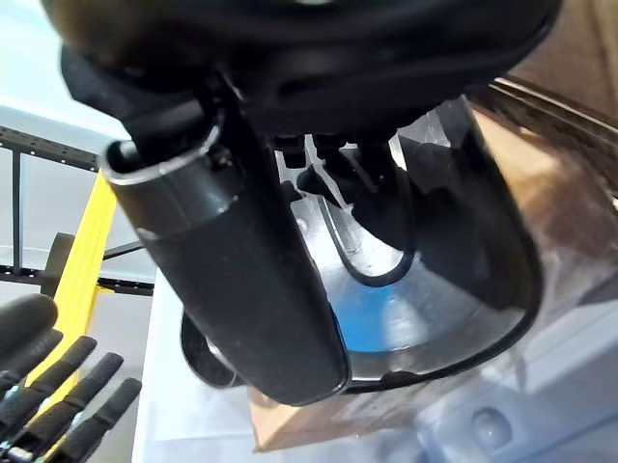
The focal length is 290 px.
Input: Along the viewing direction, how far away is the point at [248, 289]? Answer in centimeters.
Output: 6.1 centimeters.
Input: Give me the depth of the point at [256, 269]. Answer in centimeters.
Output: 5.9 centimeters.
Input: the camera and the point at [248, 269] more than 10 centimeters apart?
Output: No.
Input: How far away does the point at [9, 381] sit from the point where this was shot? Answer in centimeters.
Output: 10.1 centimeters.
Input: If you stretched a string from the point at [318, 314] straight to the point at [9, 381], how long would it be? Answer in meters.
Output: 0.118 meters.
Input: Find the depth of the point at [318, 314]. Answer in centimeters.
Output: 7.3 centimeters.
